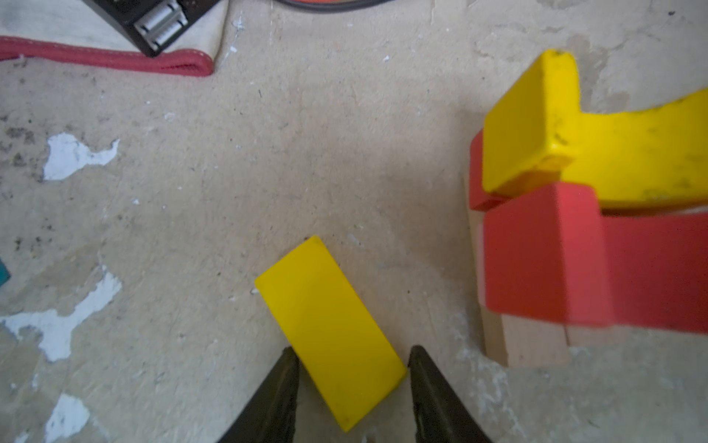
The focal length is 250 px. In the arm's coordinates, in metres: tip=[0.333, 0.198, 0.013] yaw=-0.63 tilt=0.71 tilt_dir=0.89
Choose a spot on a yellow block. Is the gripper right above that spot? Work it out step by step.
Yellow block: at (329, 329)
Spot straight below the gripper: (350, 362)
Error right in the picture ≈ -0.008 m
Error up in the picture ≈ 0.013 m
Picture right, in the arm's axes = (cos(yaw), sin(yaw)) = (cos(-0.63), sin(-0.63)) = (0.808, -0.589)
Picture up, in the arm's axes = (-sin(yaw), cos(yaw)) = (0.589, 0.808)
Move = error right · picture right + error up · picture up = -0.008 · (0.808, -0.589) + 0.013 · (0.589, 0.808) = (0.001, 0.015) m
Target = tip + move = (0.333, 0.198) + (0.001, 0.015) = (0.334, 0.213) m
Length of the move = √(0.001² + 0.015²) = 0.015 m
Lined up (within 0.02 m)? 0.015 < 0.02, so yes
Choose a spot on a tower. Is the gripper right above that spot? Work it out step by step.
Tower: at (548, 253)
Spot straight below the gripper: (350, 362)
Error right in the picture ≈ 0.044 m
Error up in the picture ≈ 0.033 m
Picture right, in the arm's axes = (cos(yaw), sin(yaw)) = (cos(-0.63), sin(-0.63)) = (0.808, -0.589)
Picture up, in the arm's axes = (-sin(yaw), cos(yaw)) = (0.589, 0.808)
Move = error right · picture right + error up · picture up = 0.044 · (0.808, -0.589) + 0.033 · (0.589, 0.808) = (0.055, 0.001) m
Target = tip + move = (0.333, 0.198) + (0.055, 0.001) = (0.388, 0.199) m
Length of the move = √(0.055² + 0.001²) = 0.055 m
Lined up (within 0.02 m)? 0.055 ≥ 0.02, so no
